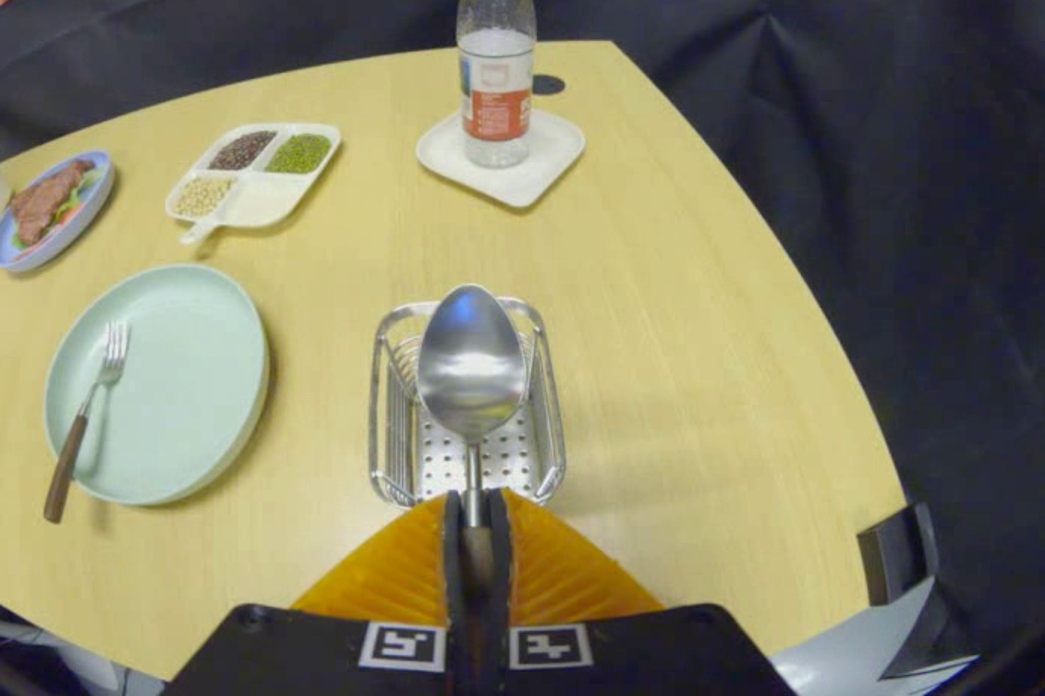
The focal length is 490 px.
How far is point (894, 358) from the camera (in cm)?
65.7
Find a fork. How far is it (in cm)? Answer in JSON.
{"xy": [120, 326], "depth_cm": 30.5}
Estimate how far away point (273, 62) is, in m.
0.698
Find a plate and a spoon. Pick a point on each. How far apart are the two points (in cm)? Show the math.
Plate: pixel (173, 417), depth ~ 26.5 cm
Spoon: pixel (470, 379), depth ~ 15.6 cm
Gap across the image ~ 21.9 cm
Depth gap = 26.5 - 15.6 = 10.9 cm
Straight-line distance = sqrt(gap across the image**2 + depth gap**2) = sqrt(21.9**2 + 10.9**2) = 24.5 cm
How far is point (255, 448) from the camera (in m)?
0.264
